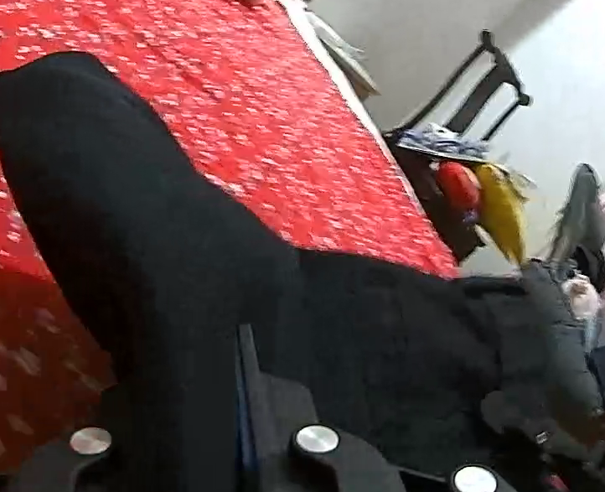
pixel of the dark chair ... (498, 72)
farther object (point (429, 37) | point (335, 121)) ... Point (429, 37)
black pants in view ... Yes
